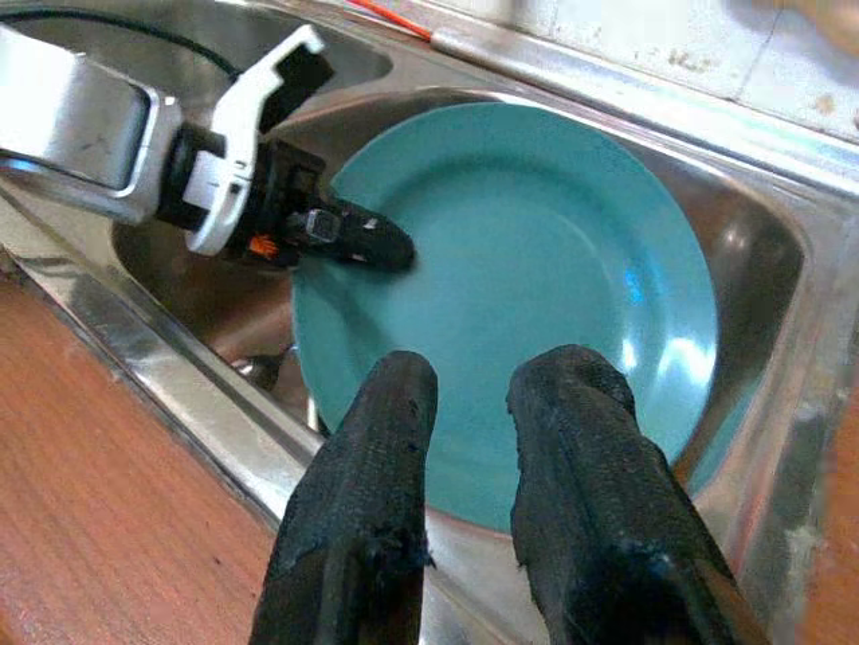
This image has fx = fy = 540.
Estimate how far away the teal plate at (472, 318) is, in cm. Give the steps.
Physical size ≈ 22.4 cm
Opposite edges: (309, 388), (689, 226)
Apparent size = √((689 − 309)² + (388 − 226)²) = 413 px
Depth = focal length × physical size ÷ apparent size = 540 × 22.4 ÷ 413 = 29.3 cm
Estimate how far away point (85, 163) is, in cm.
21.1
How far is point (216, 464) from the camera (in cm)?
18.4
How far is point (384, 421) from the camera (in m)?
0.075
